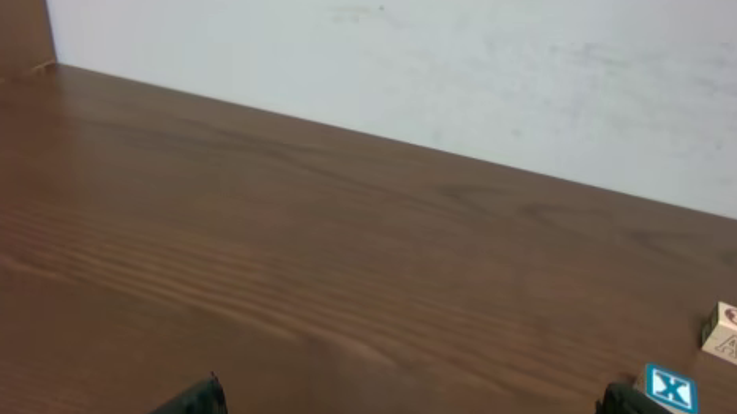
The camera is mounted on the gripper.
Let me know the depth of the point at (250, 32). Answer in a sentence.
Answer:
That's 0.617 m.
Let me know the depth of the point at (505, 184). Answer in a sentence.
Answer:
That's 0.561 m.
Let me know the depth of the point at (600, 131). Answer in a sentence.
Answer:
That's 0.552 m.
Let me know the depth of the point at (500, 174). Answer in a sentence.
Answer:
That's 0.580 m.
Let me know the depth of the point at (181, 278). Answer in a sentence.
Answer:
That's 0.372 m.
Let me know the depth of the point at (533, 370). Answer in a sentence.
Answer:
That's 0.328 m.
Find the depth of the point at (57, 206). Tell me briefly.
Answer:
Close to 0.433 m.
